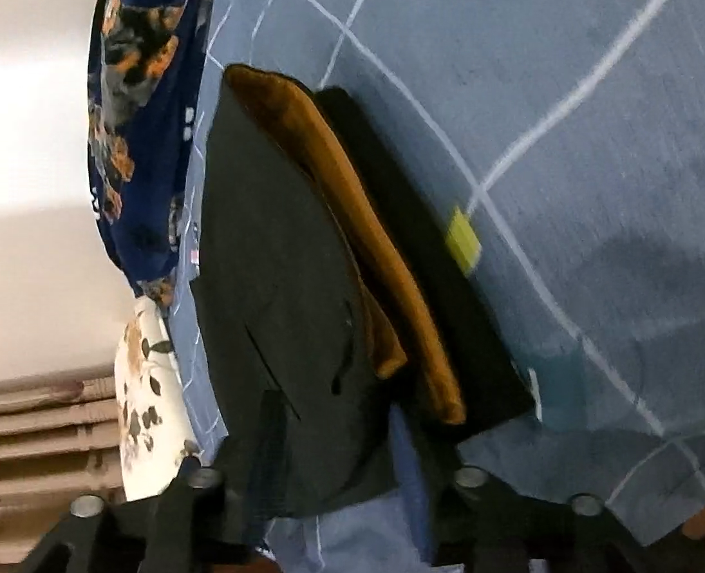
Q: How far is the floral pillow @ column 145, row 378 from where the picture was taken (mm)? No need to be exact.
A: 863 millimetres
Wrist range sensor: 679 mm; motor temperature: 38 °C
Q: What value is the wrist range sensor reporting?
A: The wrist range sensor is reporting 679 mm.
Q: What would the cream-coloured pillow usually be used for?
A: It is normally used to rest your head on while sleeping or lying down.
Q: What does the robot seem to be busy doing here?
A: Handling or folding a dark garment
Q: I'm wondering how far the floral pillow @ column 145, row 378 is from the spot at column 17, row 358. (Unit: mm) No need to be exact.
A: 580 millimetres
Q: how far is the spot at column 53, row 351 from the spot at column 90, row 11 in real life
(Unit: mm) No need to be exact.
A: 1047 millimetres
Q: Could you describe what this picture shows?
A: A gripper reaches toward a folded dark garment with an orange-brown lining, lying on a blue bedspread with white lines, with floral fabric items and a curtain off to the side.
